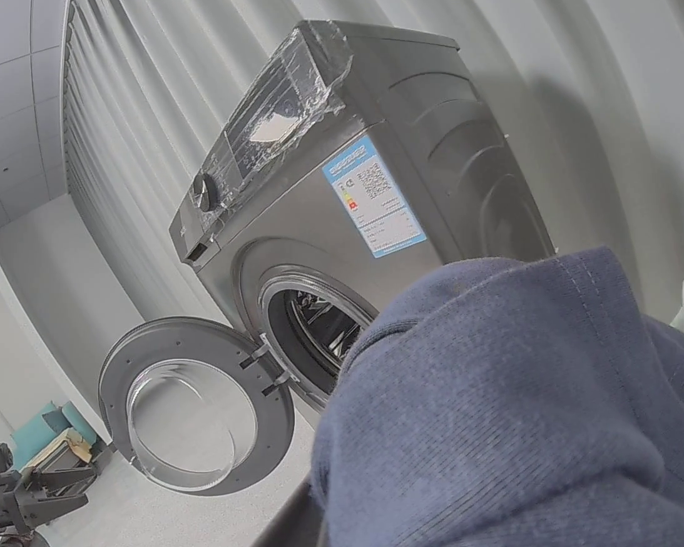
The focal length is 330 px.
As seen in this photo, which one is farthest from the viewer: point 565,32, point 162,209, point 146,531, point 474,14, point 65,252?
point 65,252

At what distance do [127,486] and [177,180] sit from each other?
1.892 metres

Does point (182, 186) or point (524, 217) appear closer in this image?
point (524, 217)

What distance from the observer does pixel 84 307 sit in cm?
333.9

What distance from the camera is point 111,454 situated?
2.380 m

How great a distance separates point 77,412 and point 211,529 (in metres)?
2.614

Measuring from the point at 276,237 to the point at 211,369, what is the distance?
14.61 inches

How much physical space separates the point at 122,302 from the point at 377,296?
4294mm

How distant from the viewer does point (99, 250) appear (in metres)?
3.609

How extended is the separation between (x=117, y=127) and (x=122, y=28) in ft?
2.143

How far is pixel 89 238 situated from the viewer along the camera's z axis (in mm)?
3566

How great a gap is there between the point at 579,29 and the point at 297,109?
63.3cm

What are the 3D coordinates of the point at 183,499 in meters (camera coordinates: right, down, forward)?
(-0.731, 1.013, 1.194)

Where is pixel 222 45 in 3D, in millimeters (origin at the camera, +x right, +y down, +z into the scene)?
(-415, -780, 944)

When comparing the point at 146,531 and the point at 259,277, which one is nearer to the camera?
the point at 259,277

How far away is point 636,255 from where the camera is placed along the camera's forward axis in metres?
0.561

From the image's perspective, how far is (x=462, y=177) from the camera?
355 millimetres

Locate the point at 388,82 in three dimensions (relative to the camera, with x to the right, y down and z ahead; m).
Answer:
(0.047, -0.199, 0.307)

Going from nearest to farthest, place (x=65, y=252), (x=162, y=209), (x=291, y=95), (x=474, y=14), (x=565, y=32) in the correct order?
(x=291, y=95), (x=565, y=32), (x=474, y=14), (x=162, y=209), (x=65, y=252)

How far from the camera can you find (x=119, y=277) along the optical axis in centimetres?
361.8

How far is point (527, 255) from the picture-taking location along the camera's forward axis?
437 millimetres

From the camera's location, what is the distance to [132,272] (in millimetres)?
2993
